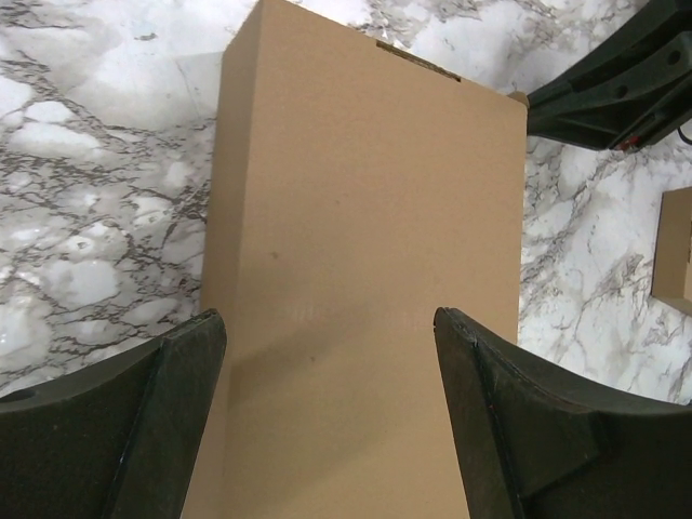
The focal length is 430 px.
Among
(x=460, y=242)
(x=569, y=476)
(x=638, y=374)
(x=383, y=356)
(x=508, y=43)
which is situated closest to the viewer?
(x=569, y=476)

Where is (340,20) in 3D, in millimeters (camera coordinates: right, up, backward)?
(-7, 162, -279)

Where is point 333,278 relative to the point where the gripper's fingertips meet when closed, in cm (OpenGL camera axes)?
(-0.1, 1.2, -5.0)

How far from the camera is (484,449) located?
0.324 ft

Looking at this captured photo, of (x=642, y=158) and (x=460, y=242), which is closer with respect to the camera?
(x=460, y=242)

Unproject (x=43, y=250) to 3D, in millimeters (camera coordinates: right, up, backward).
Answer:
(-142, 7, -194)

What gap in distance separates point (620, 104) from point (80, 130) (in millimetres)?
334

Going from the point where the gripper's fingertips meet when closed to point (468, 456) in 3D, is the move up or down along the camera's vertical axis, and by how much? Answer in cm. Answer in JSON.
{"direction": "down", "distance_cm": 3.2}

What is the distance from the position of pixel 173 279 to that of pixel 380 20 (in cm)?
22.5

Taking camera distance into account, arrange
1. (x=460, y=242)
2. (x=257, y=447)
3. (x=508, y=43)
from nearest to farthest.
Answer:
1. (x=257, y=447)
2. (x=460, y=242)
3. (x=508, y=43)

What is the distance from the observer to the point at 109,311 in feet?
0.681

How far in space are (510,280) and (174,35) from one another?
239 mm

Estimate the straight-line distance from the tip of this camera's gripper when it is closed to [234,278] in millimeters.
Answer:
53

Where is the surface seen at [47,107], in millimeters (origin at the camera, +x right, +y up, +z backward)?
(-142, 74, -196)

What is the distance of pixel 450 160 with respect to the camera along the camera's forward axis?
0.789 ft

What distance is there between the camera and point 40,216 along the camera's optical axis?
0.194 meters

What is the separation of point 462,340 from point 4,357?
198mm

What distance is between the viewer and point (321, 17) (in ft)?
0.657

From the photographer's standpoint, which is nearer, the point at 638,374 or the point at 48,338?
the point at 48,338

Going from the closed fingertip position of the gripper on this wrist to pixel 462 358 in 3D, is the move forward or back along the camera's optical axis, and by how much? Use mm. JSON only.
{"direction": "back", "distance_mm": 32}

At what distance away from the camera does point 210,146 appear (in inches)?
9.21

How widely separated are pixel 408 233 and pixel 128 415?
165 millimetres

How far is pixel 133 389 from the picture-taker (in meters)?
0.086

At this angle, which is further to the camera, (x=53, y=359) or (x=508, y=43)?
(x=508, y=43)

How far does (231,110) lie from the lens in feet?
0.683

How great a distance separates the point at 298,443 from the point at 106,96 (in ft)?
0.628

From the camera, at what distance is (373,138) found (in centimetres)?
21.4
